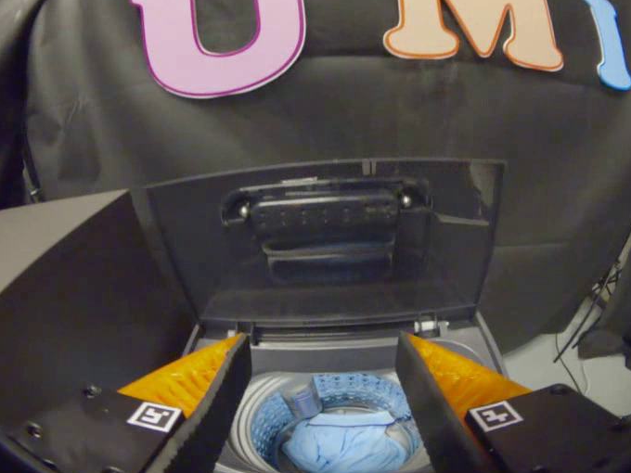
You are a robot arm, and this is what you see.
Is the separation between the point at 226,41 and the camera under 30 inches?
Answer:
yes
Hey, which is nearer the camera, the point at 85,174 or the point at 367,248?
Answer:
For the point at 85,174 versus the point at 367,248, closer to the camera is the point at 367,248.
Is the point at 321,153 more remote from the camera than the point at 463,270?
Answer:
yes
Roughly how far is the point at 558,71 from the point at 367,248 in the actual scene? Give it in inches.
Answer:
The vector from the point at 558,71 to the point at 367,248 has a length of 18.4 inches.
